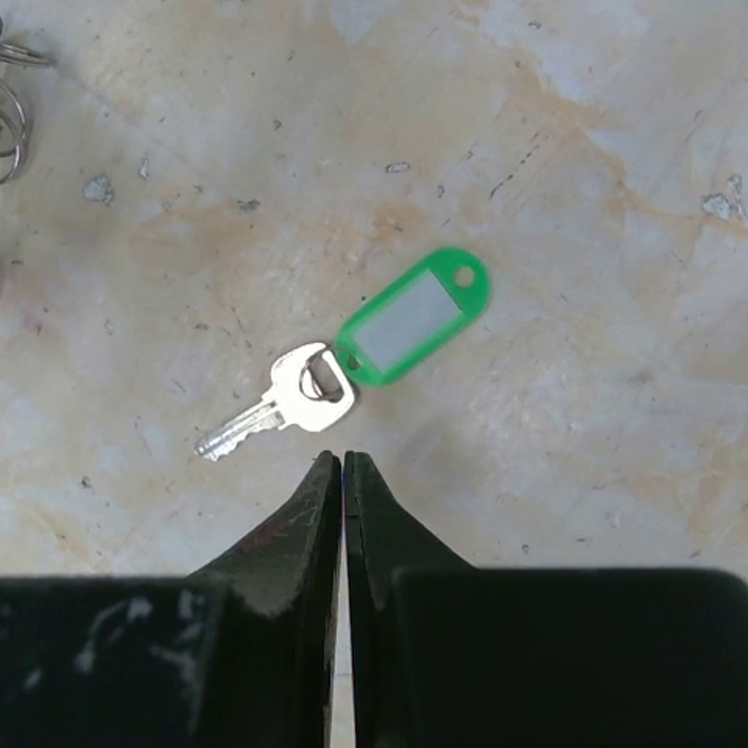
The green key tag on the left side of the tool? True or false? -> false
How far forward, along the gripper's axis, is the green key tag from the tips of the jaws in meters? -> 0.047
